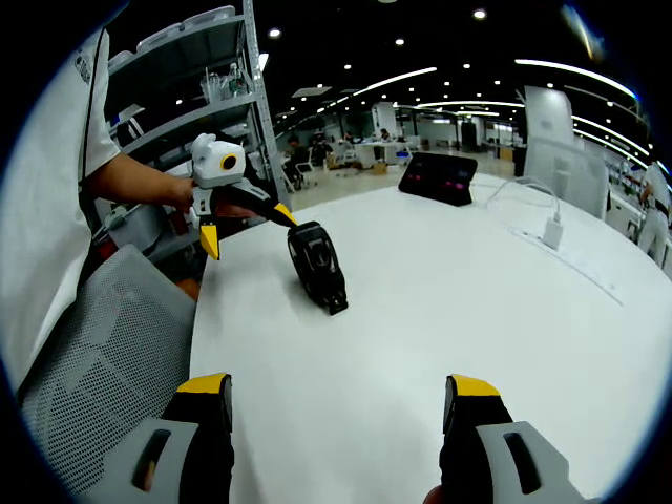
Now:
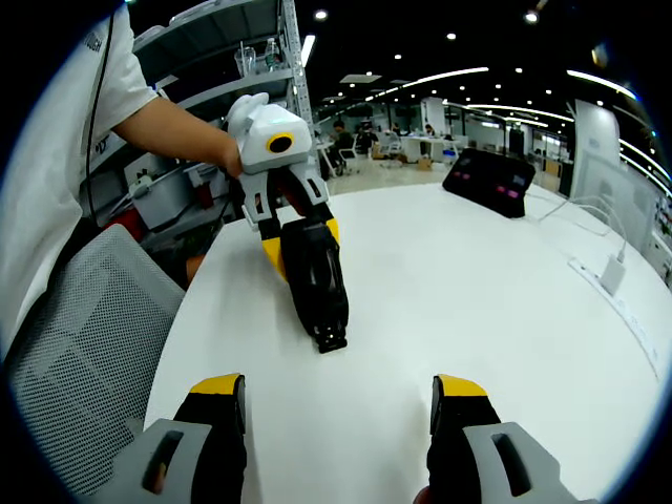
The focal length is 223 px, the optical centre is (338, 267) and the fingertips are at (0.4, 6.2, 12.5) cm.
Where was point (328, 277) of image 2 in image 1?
[329, 260]
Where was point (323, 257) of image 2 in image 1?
[324, 246]
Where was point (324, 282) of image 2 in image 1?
[328, 264]
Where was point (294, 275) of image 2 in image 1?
[305, 263]
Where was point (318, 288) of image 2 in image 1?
[324, 268]
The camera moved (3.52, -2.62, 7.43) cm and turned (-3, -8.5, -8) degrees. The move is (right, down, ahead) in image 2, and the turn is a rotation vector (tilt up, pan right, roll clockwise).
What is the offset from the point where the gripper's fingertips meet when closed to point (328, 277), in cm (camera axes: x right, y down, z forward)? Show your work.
In image 1: (329, 260)
Lens distortion: small
With the camera's turn undone = (329, 260) rotated by (3, 8.5, 8) degrees = (364, 249)
Disparity in x = 364 - 328 = 36 px
Pixels from centre = 364 - 338 = 26 px
Depth = (focal length * move right - pixels from centre * move ahead) / disparity = (223 * 3.52 - 26 * 7.43) / 36 = (784.96 - 193.18) / 36 = 591.78 / 36 = 16.4 cm
Right of the camera = (x - centre x) * depth / focal length = (328 - 338) * 16.4 / 223 = -0.7 cm
Down from the camera = (y - centre y) * depth / focal length = (277 - 267) * 16.4 / 223 = 0.7 cm
From the fingertips = (right, down, depth) - fingertips = (-0.7, 0.7, 16.4) - (0.4, 6.2, 12.5) = (-1.1, -5.5, 3.9) cm
Is that point where the fingertips would close? no
